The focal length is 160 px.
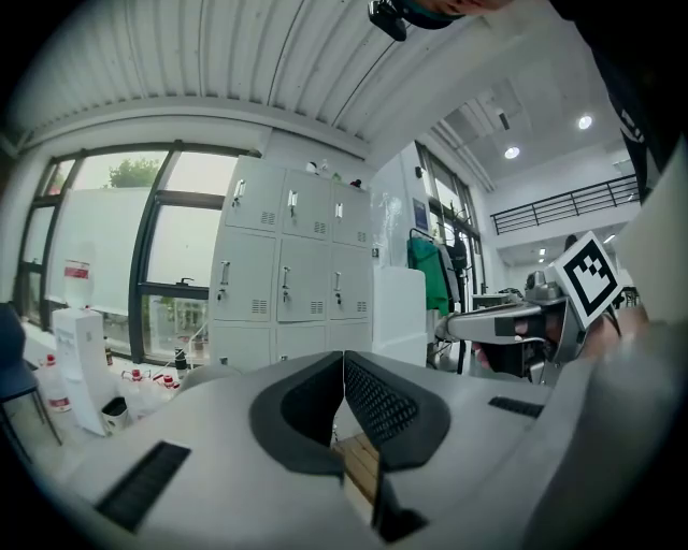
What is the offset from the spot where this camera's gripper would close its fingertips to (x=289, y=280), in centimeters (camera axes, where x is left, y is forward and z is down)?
(29.5, 71.9, -0.1)

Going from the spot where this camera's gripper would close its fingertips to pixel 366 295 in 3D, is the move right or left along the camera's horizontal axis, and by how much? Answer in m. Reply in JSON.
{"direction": "right", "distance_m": 0.132}

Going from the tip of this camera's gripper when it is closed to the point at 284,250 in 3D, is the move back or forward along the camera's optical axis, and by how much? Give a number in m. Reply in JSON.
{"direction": "forward", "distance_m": 0.723}

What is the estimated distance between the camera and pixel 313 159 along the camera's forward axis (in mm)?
1560

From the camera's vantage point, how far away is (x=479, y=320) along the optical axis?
0.135 metres

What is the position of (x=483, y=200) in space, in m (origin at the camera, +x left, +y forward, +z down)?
(-5.083, 4.645, -2.595)

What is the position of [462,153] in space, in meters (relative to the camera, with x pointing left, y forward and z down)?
(-3.617, 3.689, -3.617)

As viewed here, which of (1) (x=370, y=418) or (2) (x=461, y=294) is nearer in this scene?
(1) (x=370, y=418)

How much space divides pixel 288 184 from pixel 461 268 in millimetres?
1712

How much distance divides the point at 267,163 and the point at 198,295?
1.237 meters

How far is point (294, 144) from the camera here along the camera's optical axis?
146.7 cm

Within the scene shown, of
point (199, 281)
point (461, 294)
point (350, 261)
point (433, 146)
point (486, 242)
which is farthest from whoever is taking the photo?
point (486, 242)

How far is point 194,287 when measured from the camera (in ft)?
3.715

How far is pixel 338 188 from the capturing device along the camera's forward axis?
3.460ft

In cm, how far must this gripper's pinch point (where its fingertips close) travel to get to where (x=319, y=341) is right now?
84.3

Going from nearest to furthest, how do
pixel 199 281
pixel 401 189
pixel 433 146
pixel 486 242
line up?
pixel 199 281 → pixel 401 189 → pixel 433 146 → pixel 486 242

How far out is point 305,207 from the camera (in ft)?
3.027

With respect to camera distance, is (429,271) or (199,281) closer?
(199,281)

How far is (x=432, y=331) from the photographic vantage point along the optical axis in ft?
7.080

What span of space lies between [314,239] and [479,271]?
5.569 m

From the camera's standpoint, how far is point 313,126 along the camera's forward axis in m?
1.441

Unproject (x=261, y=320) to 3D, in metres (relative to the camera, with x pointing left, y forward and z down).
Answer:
(0.408, 0.736, 0.246)

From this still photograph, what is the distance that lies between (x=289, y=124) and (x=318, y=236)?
145.2 cm

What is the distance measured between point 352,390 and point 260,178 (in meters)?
1.054

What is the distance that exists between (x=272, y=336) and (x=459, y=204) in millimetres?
5792

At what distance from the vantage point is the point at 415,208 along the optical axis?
2271mm

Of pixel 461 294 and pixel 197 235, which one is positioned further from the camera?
pixel 461 294
